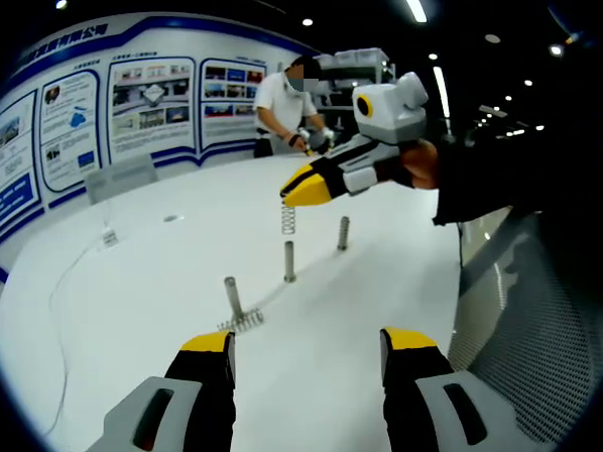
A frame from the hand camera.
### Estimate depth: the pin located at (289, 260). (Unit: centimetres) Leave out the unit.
27

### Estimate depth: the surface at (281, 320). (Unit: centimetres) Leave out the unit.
23

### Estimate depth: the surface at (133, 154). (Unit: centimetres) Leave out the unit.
151

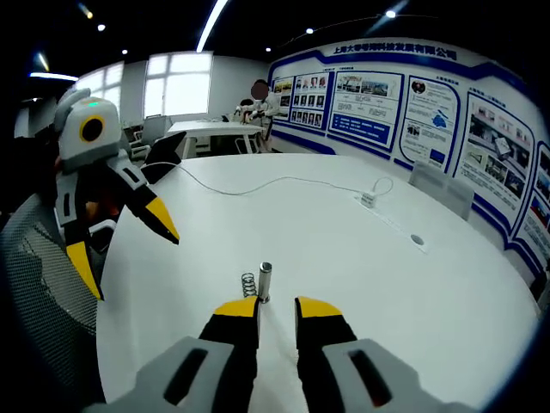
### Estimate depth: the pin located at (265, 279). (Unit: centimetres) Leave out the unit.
17

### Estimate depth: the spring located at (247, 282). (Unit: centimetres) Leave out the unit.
21

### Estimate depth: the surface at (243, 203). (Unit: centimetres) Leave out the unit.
38

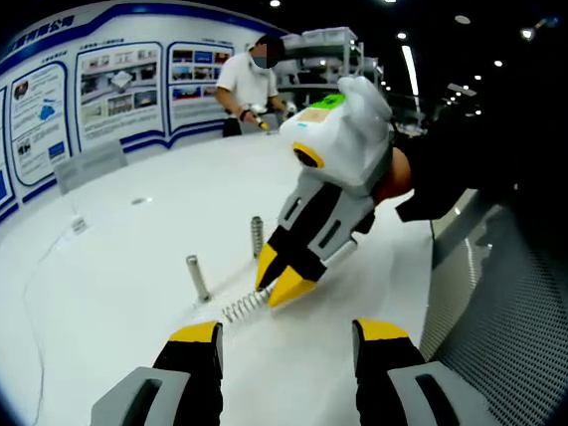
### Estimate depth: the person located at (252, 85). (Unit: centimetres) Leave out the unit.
129

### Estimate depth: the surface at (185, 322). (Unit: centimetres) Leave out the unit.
18

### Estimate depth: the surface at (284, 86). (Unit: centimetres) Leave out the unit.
239

